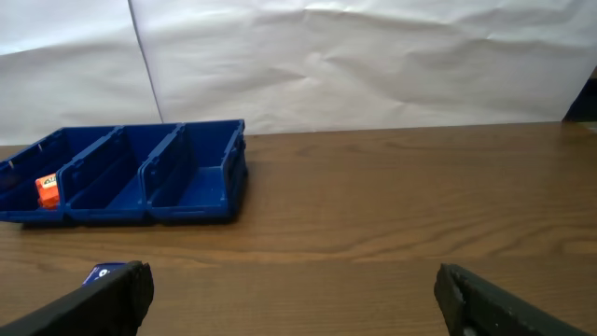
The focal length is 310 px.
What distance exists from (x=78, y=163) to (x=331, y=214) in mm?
313

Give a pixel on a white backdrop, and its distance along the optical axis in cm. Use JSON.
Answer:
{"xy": [373, 65], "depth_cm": 52.0}

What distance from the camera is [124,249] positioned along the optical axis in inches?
13.74

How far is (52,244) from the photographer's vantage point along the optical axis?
0.363 metres

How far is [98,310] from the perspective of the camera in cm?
7.2

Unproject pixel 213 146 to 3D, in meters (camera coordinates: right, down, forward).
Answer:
(-0.129, -0.038, 0.472)

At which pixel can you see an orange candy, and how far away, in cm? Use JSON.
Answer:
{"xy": [46, 191], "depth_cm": 38.1}

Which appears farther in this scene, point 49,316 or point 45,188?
point 45,188

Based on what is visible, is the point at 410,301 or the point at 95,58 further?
the point at 95,58

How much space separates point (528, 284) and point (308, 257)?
0.209 metres

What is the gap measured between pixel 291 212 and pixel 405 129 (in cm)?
32.2

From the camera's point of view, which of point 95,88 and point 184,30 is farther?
point 95,88

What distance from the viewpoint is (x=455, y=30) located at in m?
0.494

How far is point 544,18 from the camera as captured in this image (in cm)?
48.8

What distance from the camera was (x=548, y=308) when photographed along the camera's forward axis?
26.2 cm

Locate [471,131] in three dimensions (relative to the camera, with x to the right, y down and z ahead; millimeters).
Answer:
(331, -76, 577)

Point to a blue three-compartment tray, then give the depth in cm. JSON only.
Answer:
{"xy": [224, 201], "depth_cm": 35.2}

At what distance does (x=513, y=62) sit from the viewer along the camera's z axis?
522mm

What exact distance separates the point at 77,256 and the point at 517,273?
1.528 ft

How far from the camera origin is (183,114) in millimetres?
572
